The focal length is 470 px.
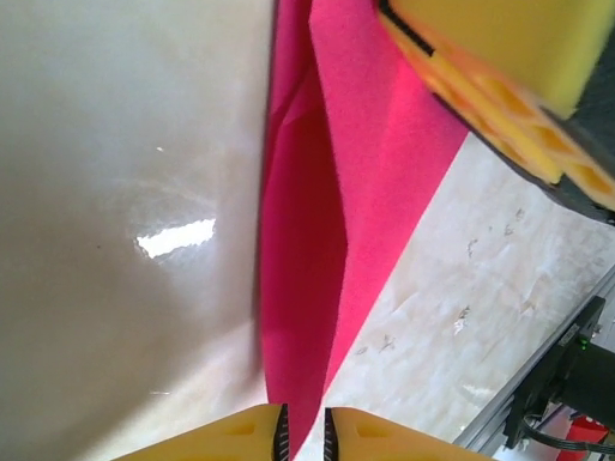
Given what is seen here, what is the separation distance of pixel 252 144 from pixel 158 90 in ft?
0.072

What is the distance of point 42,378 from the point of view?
0.248 ft

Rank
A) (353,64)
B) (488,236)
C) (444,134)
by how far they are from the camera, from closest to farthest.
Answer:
(353,64) → (444,134) → (488,236)

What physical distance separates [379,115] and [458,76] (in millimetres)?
21

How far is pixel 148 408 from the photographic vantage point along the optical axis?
0.310 feet

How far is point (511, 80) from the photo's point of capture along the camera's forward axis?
0.240ft

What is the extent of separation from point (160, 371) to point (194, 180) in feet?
0.130

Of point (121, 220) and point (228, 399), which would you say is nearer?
point (121, 220)

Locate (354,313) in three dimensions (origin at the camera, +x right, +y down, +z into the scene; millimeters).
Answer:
(14, 24, 139)

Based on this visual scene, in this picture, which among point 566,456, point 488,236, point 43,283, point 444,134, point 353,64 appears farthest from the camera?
point 566,456

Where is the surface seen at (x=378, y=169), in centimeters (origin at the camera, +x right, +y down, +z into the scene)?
(1.8, -1.6, 12.2)

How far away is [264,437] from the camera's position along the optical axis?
7.4 cm

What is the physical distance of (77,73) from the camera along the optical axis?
0.066 m

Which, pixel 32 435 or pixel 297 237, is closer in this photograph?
pixel 32 435

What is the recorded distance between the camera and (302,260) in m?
0.108

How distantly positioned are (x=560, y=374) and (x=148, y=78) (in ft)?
1.430

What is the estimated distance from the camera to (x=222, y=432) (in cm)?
7.5

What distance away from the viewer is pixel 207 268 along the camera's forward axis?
9.4 cm

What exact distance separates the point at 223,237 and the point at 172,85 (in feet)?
0.101

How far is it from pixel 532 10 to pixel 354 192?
0.056 metres

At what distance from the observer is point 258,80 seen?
0.088 meters

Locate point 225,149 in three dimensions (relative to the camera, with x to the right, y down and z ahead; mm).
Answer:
(-15, -15, 88)

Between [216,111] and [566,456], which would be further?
[566,456]
